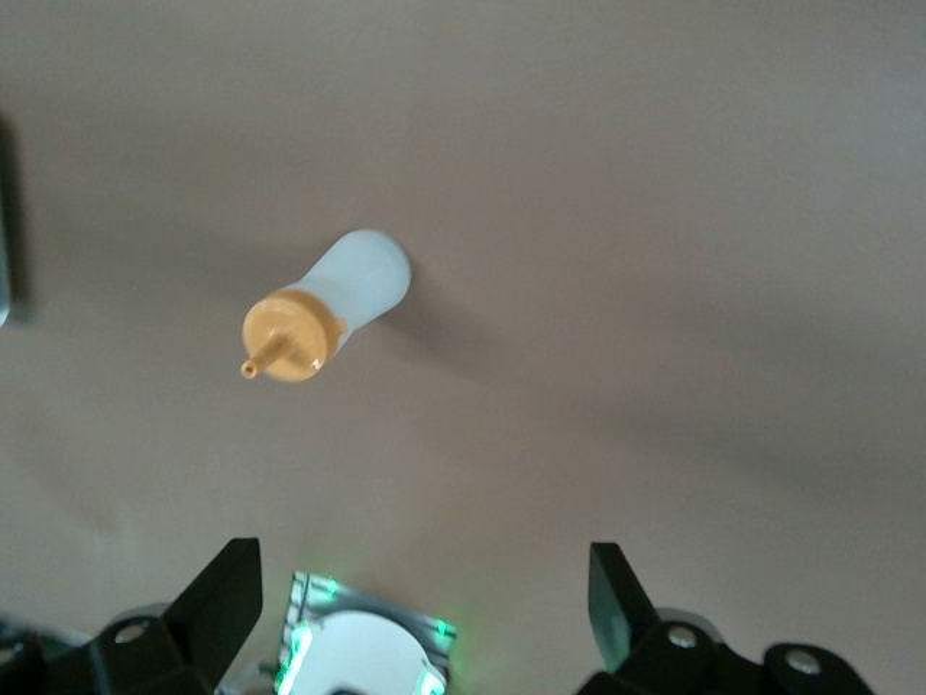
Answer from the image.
(1) What left/right and up/down correction puts the bottle dead ahead of the jaws? Round it. Reply in plain English.
Solution: Slide 8 centimetres to the left and 6 centimetres up.
(2) How much reach is still needed along the approach axis to get level with the bottle? Round it. Reply in plain English.
Solution: That'd be 16 centimetres.
